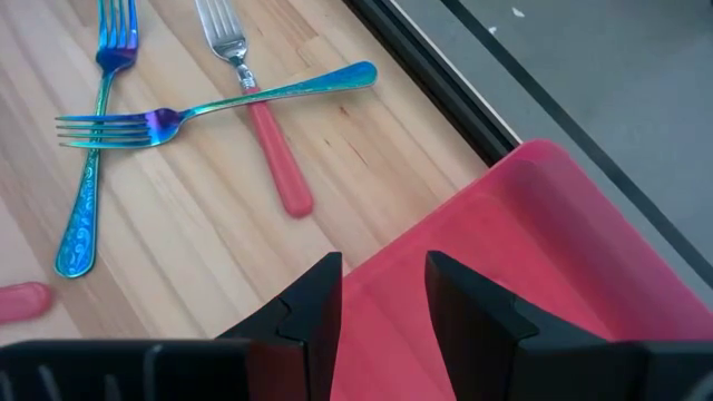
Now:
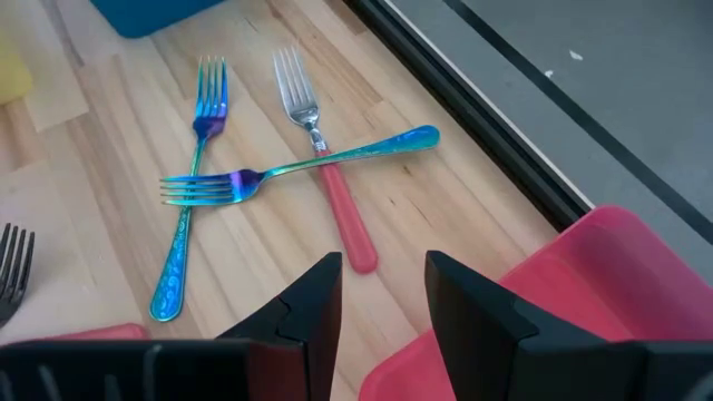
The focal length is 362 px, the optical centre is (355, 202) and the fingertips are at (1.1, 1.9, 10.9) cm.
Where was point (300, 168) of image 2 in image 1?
[226, 106]
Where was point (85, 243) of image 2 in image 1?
out of view
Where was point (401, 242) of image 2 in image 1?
[338, 184]
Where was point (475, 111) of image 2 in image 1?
[415, 50]
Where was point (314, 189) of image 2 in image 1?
[242, 130]
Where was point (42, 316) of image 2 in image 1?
out of view
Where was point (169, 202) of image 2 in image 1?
[71, 144]
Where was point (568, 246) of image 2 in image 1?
[498, 181]
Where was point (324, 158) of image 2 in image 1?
[253, 96]
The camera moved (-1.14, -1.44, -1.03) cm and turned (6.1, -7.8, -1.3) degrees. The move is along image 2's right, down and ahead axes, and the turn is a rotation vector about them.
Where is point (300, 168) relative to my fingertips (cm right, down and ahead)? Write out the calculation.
Match in image 1: (226, 106)
Lens distortion: small
Without the rotation = (226, 106) rotated by (-6.1, 7.8, 1.3) degrees = (283, 147)
Disparity in y = 147 - 168 = -21 px
Pixels from centre = 147 - 202 = -55 px
Depth = (focal length * move down - pixels from centre * move ahead) / disparity = (362 * (-1.44) - (-55) * (-1.03)) / (-21) = (-521.28 - 56.65) / (-21) = -577.93 / (-21) = 27.5 cm
Right of the camera = (x - centre x) * depth / focal length = (300 - 355) * 27.5 / 362 = -4.2 cm
Down from the camera = (y - centre y) * depth / focal length = (168 - 202) * 27.5 / 362 = -2.6 cm
From the fingertips = (right, down, depth) - fingertips = (-4.2, -2.6, 27.5) - (1.1, 1.9, 10.9) = (-5.3, -4.5, 16.6) cm
Between the fingers? no
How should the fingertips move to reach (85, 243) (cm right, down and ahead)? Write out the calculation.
Match in image 1: out of view, so can't triangulate
Depth by eye ~ 25.0 cm
Right of the camera ~ -18.9 cm
Down from the camera ~ 2.9 cm
From the fingertips = (right, down, depth) - fingertips = (-18.9, 2.9, 25.0) - (1.1, 1.9, 10.9) = (-20.0, 1.0, 14.1) cm
Between the fingers? no
